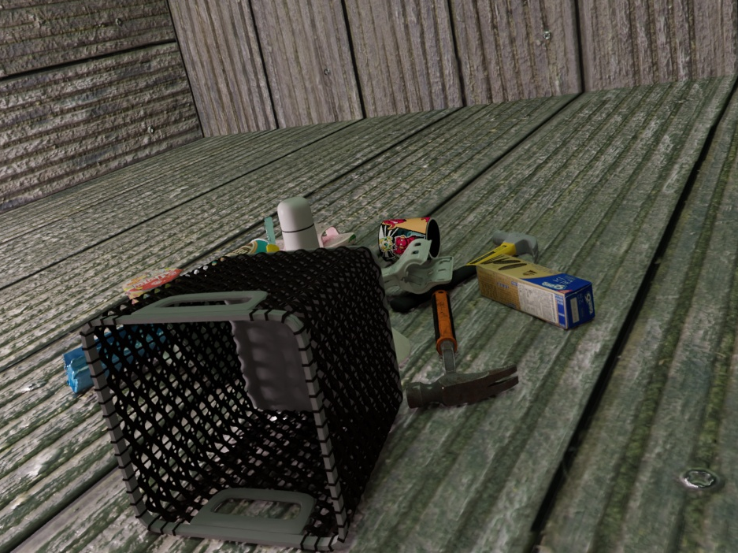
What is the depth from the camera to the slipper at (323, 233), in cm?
157.6
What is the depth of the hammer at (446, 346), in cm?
101.8
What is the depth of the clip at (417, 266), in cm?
121.4
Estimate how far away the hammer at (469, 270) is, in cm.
125.6
